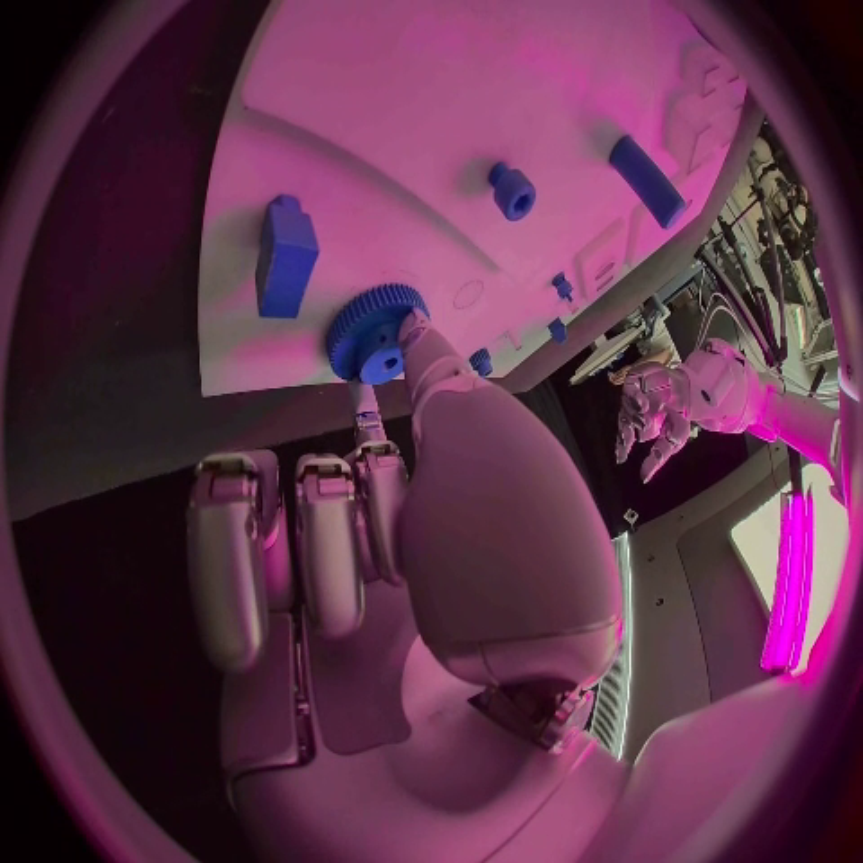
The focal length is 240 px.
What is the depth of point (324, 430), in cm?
24.7
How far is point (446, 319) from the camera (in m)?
0.169
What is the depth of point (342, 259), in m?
0.090
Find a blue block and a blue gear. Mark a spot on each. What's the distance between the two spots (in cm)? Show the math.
Blue block: at (288, 243), depth ≈ 5.0 cm
Blue gear: at (364, 337), depth ≈ 12.1 cm
Difference in the image plane ≈ 0.3 cm
Depth difference = 12.1 - 5.0 = 7.1 cm
Straight-line distance = √(difference in the image plane² + depth difference²) = √(0.3² + 7.1²) = 7.1 cm
